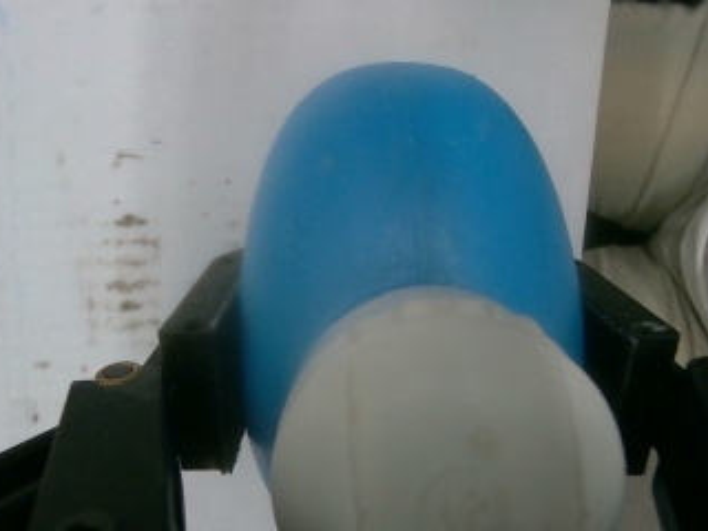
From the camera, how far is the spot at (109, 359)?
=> 25.9 cm, roughly.
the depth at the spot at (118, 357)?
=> I'd estimate 25.9 cm.
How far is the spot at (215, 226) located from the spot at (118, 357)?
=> ~9.0 cm
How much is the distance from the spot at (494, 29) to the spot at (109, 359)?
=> Looks like 26.4 cm.
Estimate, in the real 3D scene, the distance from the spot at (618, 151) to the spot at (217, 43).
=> Just about 29.8 cm.
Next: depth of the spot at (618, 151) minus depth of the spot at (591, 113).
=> About 12.2 cm further away.
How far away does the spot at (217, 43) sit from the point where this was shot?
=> 23.7 cm, roughly.
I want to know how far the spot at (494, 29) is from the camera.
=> The spot at (494, 29) sits about 23.7 cm away.
